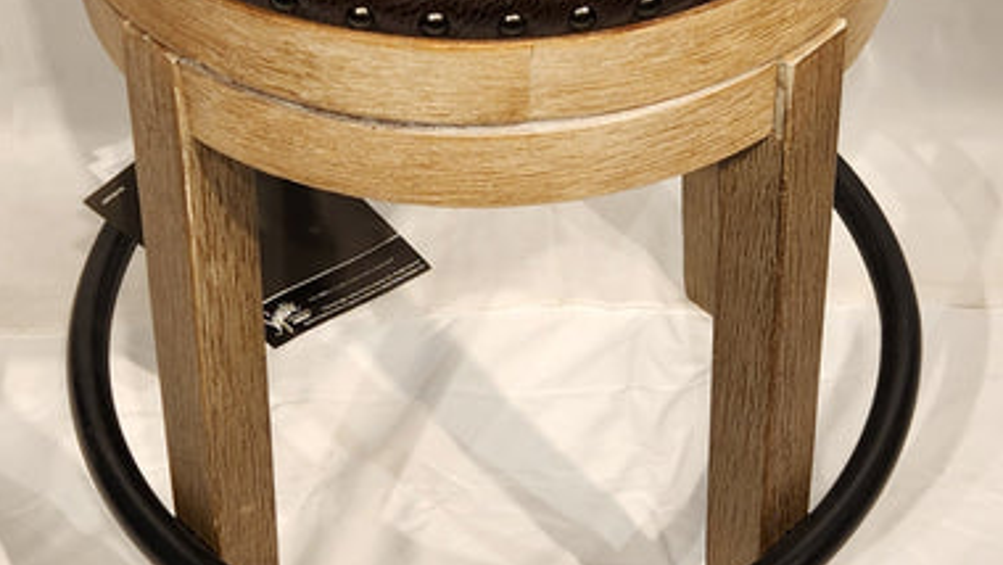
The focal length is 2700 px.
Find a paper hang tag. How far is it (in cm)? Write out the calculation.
Pixel: (299, 249)
Endpoints: (88, 199), (420, 278)
Size in the image = √((420 − 88)² + (278 − 199)²) = 341 px
Real size ≈ 17.8 cm
Distance from the camera = focal length × real size ÷ size in the image = 2700 × 17.8 ÷ 341 = 140.9 cm
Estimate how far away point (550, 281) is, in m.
1.75
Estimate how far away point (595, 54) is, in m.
1.09
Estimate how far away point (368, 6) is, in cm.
107.5
